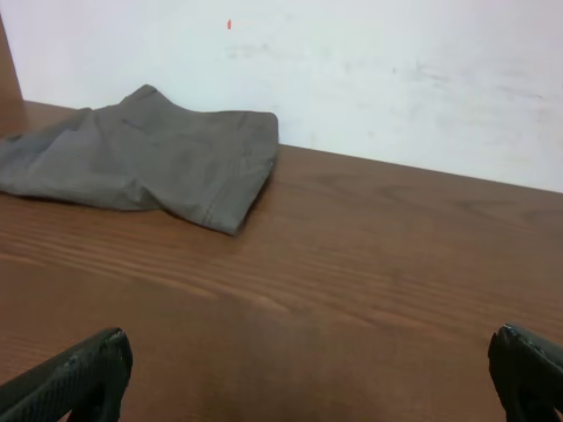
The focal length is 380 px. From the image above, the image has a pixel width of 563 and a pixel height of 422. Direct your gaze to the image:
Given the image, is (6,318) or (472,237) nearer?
(6,318)

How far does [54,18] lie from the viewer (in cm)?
56.0

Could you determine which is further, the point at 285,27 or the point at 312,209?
the point at 285,27

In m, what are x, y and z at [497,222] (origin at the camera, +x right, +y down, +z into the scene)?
(0.281, 0.014, 0.472)

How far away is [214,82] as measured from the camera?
568 millimetres

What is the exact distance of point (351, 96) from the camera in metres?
0.543

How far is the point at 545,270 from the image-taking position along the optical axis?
15.63 inches

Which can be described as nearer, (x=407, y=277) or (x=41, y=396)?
(x=41, y=396)

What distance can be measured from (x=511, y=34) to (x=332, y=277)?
0.396 meters

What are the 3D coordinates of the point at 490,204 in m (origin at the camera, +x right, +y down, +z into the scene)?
(0.292, -0.009, 0.509)

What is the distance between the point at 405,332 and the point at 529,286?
0.164 metres

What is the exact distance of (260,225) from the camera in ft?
1.387

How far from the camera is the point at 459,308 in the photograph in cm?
33.7

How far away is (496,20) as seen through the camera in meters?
0.461

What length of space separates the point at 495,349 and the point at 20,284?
355 millimetres

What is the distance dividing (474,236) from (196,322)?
333 mm

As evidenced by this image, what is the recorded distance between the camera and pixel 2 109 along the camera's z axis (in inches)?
24.44
